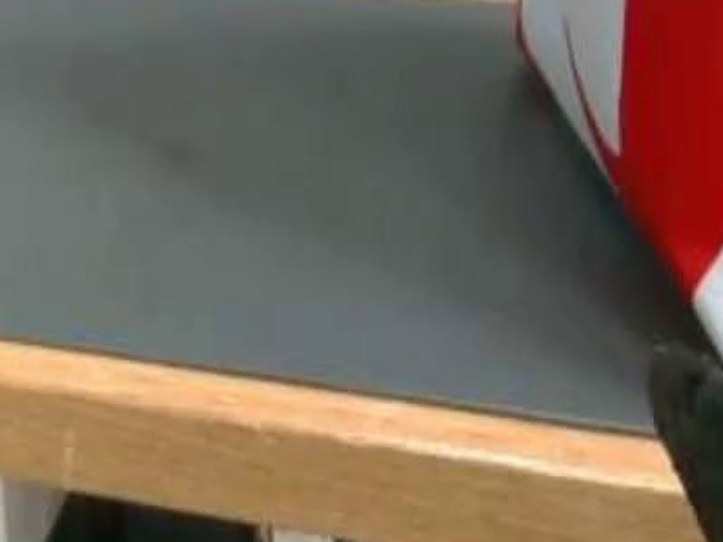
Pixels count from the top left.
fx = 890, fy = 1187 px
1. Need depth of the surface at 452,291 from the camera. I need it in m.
About 0.282 meters from the camera.
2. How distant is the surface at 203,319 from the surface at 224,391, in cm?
I'd say 3.1 centimeters.
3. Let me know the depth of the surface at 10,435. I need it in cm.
Roughly 22.5 centimeters from the viewpoint.
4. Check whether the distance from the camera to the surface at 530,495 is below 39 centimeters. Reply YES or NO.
YES
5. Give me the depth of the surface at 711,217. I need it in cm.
Roughly 24.0 centimeters.
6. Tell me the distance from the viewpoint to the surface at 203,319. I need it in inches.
10.0 inches.
